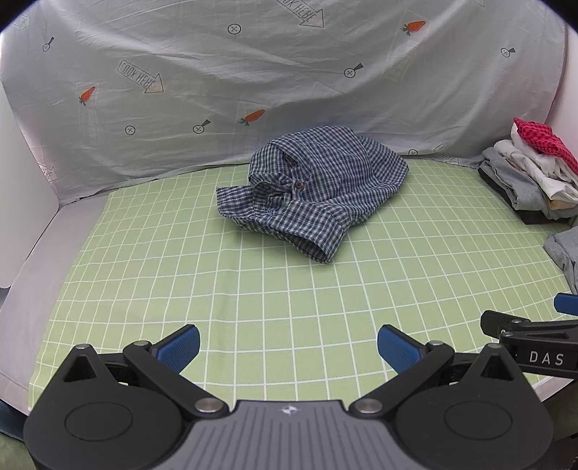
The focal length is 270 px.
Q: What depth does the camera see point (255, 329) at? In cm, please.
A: Around 36.9 cm.
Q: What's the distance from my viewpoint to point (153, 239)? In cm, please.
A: Around 50.2 cm.
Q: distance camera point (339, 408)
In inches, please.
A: Around 2.4 in.
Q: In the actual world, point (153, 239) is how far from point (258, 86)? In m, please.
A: Around 0.425 m.
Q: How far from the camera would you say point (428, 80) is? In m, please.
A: Around 0.522 m.
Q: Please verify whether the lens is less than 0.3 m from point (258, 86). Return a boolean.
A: False
